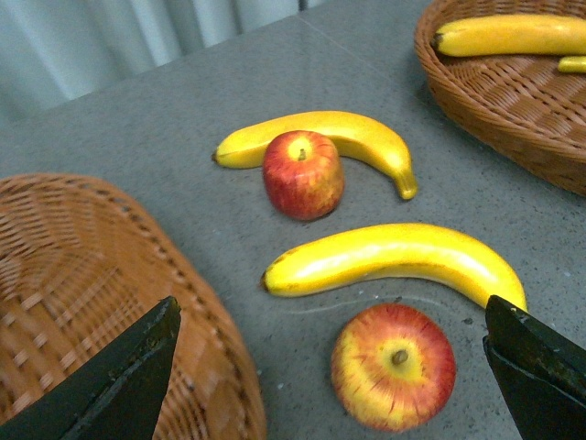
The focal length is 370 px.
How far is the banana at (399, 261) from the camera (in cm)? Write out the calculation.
Actual span: about 16.2 cm
Opposite edges: (281, 255), (512, 268)
Span in the image = sqrt((512 - 281)^2 + (268 - 255)^2) = 231 px
Distance = focal length * actual span / span in the image = 370 * 16.2 / 231 = 25.9 cm
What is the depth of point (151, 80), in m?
0.48
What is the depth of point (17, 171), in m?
0.38
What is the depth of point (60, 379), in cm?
24.8
